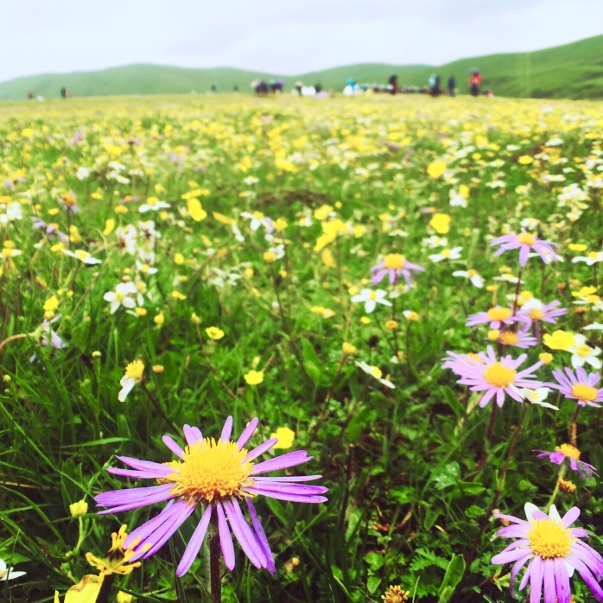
> What's the distance between the purple daisy flower at (210, 493) and the pale purple petal at (195, 543) (inches)?
0.4 inches.
> What's the depth of the pale purple petal at (195, 543) in this frame (inches)?
4.2 inches.
> What's the straight distance from the yellow flower center at (210, 471) over to the spot at pixel (554, 540) (inches)?
2.9 inches.
